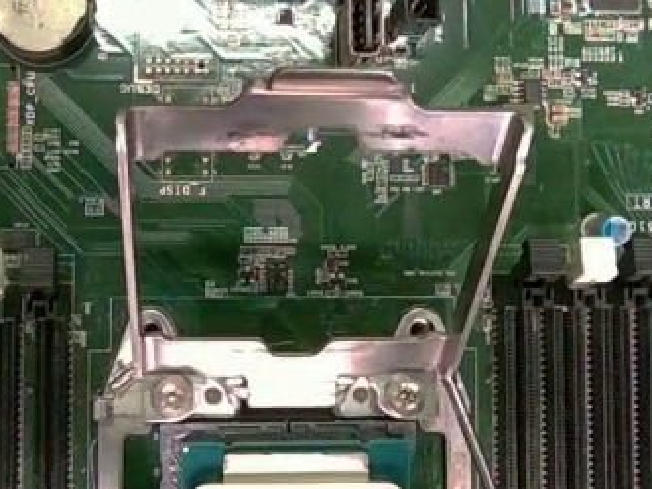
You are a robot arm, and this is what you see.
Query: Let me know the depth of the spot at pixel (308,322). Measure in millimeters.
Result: 162 mm
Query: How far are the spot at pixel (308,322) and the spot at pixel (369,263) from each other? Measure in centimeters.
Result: 1.8 cm
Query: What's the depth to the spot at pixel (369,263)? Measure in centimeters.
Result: 16.4 cm
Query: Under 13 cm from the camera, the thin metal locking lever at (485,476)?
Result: no
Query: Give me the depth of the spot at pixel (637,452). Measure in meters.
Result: 0.167 m
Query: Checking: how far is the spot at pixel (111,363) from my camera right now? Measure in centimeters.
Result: 15.4 cm
